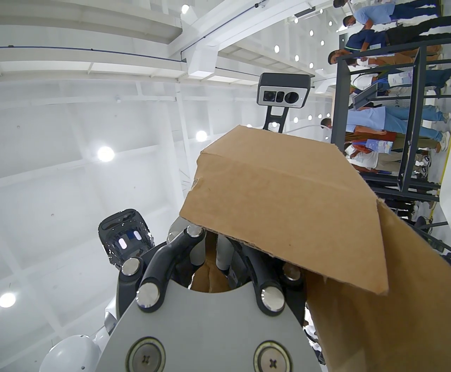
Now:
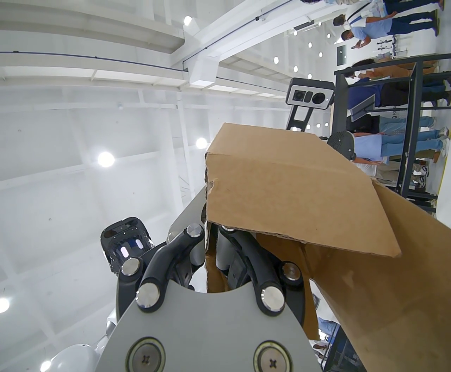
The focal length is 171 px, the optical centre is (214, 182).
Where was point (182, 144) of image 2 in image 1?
[182, 138]
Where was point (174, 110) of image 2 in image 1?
[173, 102]
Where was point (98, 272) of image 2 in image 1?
[102, 265]
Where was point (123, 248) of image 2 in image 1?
[121, 239]
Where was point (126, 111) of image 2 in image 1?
[124, 104]
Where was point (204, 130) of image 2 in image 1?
[204, 122]
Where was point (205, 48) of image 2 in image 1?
[203, 37]
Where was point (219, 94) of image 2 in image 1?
[219, 85]
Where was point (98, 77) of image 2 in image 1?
[94, 70]
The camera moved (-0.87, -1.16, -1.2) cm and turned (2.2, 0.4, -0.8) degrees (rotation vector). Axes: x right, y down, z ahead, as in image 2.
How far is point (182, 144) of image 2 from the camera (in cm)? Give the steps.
Same point in image 1: (182, 138)
Lens distortion: small
With the camera's turn undone = (182, 138) rotated by (-2.2, -0.4, 0.8) degrees = (182, 144)
Parallax in x = 182 - 182 = 0 px, too small to triangulate
Depth by eye: about 406.4 cm
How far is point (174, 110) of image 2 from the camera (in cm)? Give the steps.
Same point in image 1: (173, 102)
Lens distortion: small
With the camera's turn undone = (173, 102) rotated by (-2.2, -0.4, 0.8) degrees = (174, 109)
Parallax in y = 109 - 110 = -1 px, too small to triangulate
Depth by eye: about 387.5 cm
